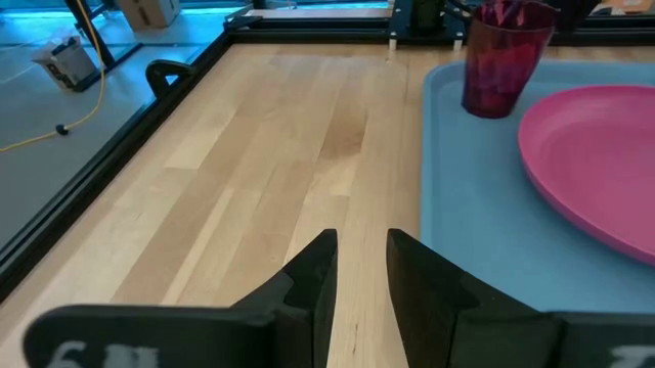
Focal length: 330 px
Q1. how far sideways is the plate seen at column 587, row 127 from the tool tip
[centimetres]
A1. right 28.8 centimetres

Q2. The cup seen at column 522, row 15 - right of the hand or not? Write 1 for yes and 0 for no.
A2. 1

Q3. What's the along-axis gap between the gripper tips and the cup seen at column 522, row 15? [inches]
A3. 12.6 inches

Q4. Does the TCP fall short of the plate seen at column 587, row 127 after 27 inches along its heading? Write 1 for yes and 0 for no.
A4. 0

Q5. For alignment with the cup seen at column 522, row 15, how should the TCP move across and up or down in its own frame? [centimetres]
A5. right 20.6 centimetres and up 11.2 centimetres

